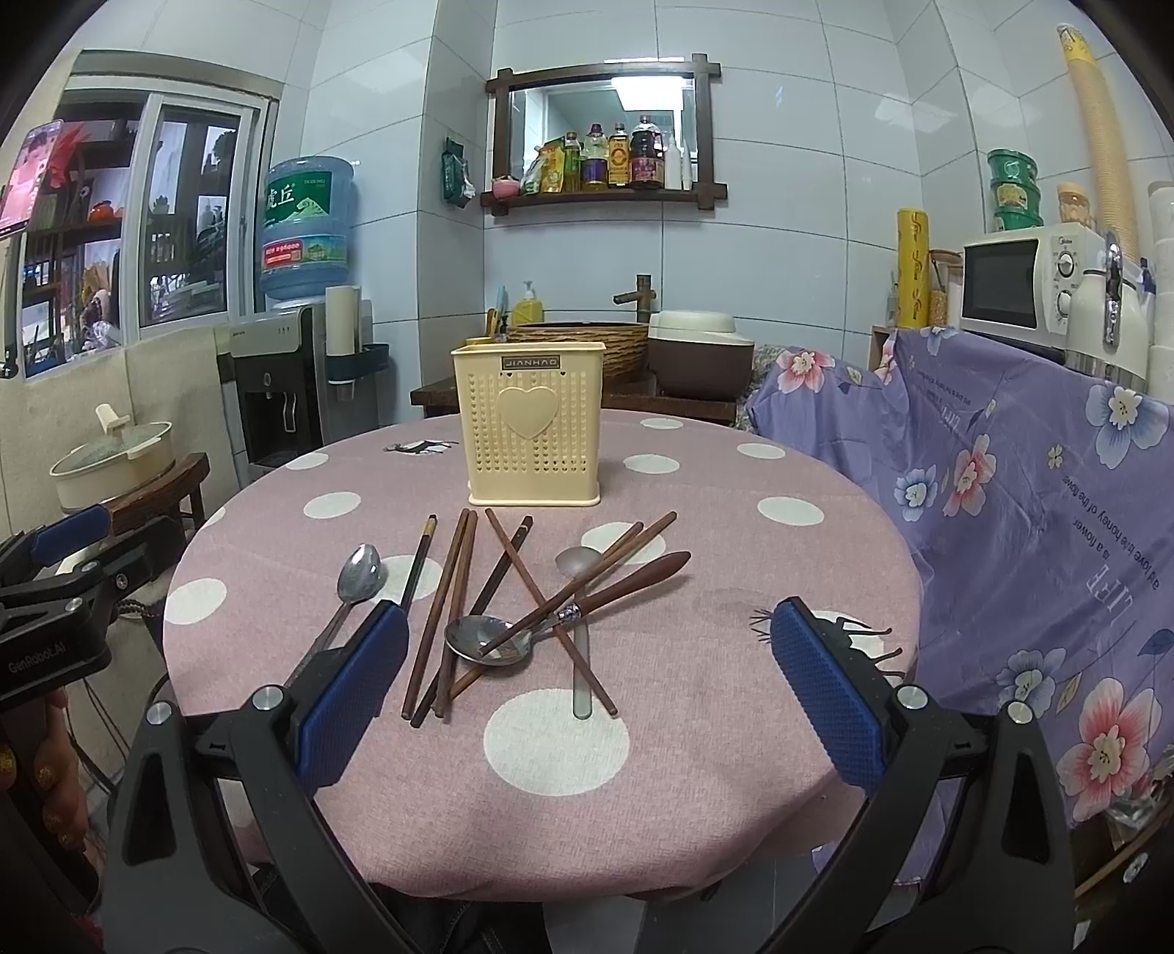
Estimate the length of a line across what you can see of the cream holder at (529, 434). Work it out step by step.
Actual size ≈ 13.1 cm
Opposite edges: (461, 423), (599, 423)
Size in pixels = 599 - 461 = 138 px
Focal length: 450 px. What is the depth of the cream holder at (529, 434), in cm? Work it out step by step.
Depth = focal length · actual size / size in pixels = 450 · 13.1 / 138 = 42.7 cm
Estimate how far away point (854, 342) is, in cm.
121.5
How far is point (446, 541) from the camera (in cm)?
37.8
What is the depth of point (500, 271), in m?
1.384
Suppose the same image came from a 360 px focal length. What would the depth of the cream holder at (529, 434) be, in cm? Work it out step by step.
Depth = focal length · actual size / size in pixels = 360 · 13.1 / 138 = 34.2 cm
